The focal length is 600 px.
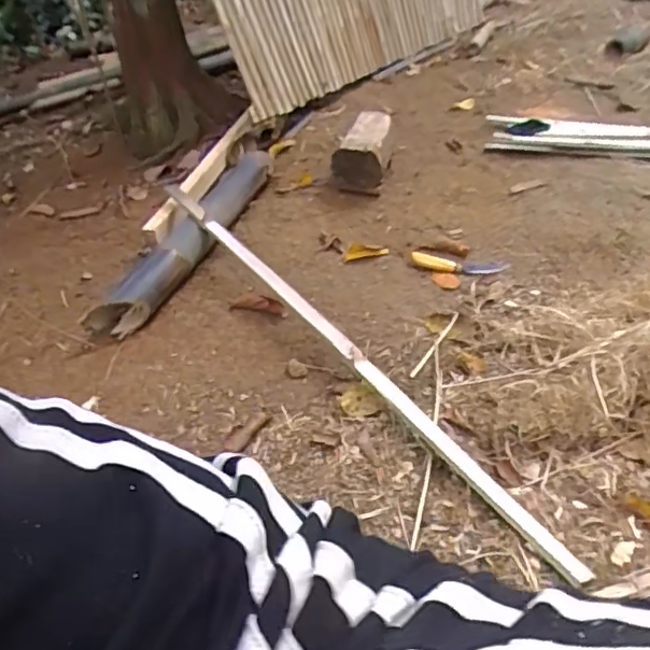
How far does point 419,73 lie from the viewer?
7.834ft

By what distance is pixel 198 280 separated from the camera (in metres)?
1.288

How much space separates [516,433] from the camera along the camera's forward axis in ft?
2.852

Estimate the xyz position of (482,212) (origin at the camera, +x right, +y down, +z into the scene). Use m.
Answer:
(0.381, -0.272, 1.457)

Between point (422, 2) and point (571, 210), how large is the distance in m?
1.441

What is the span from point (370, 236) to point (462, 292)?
1.071ft

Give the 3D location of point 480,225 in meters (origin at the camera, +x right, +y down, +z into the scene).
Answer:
(0.360, -0.230, 1.392)

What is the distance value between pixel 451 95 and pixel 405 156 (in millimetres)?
617

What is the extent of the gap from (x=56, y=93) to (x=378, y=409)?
227.7 centimetres

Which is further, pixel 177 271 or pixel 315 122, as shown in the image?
pixel 315 122

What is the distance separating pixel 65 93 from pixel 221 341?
1920 mm

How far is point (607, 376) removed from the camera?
0.858 metres

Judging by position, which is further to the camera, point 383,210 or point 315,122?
point 315,122

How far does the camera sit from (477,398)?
0.953 metres

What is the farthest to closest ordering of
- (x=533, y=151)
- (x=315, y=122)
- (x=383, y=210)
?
(x=315, y=122)
(x=533, y=151)
(x=383, y=210)

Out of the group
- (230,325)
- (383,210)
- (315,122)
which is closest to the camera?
(230,325)

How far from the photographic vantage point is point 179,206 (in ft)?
4.430

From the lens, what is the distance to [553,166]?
161.3cm

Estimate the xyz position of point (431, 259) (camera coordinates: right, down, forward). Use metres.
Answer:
(0.226, -0.139, 1.281)

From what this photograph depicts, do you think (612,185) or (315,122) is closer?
(612,185)

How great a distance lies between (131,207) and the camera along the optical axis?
1712mm

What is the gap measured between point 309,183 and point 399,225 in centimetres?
31.5

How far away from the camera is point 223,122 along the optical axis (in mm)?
2022
